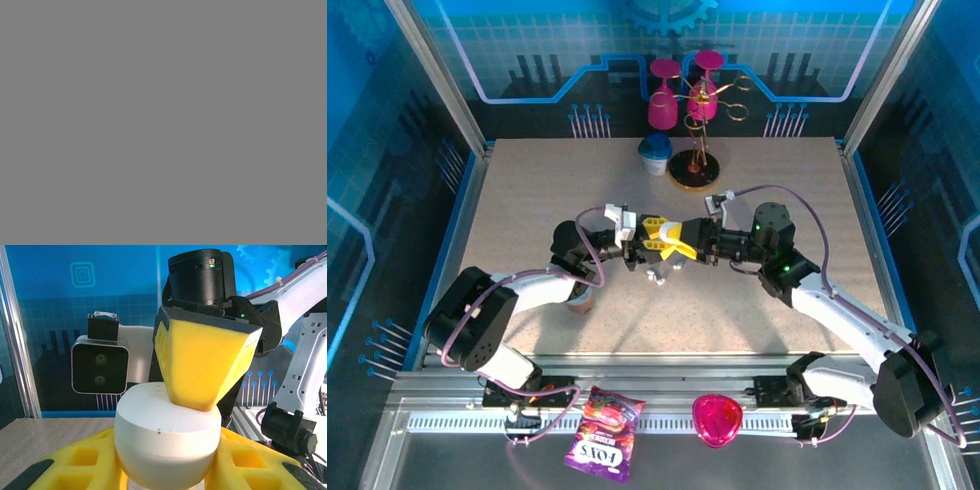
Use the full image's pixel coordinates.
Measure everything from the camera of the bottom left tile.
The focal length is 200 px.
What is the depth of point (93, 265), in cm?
62.9
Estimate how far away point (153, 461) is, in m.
0.063
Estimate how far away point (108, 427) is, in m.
0.621
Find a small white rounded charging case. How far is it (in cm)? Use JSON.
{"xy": [168, 441], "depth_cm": 6.2}
